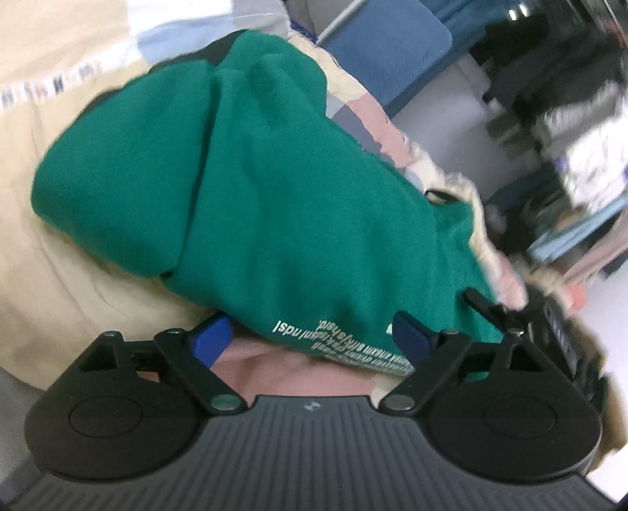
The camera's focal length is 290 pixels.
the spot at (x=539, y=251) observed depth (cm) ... 132.6
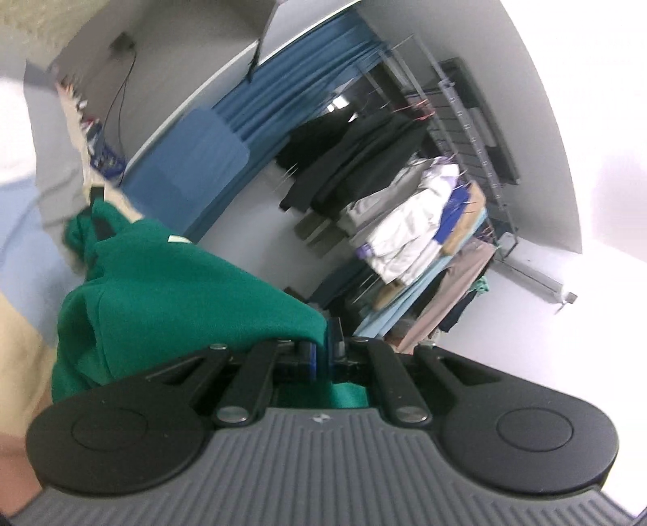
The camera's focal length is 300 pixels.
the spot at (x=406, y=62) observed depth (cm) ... 182.2
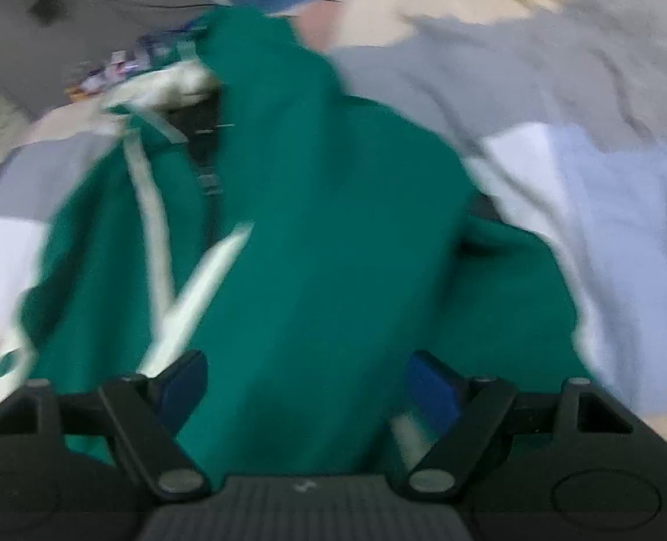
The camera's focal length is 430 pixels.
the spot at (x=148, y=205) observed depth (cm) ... 38.2
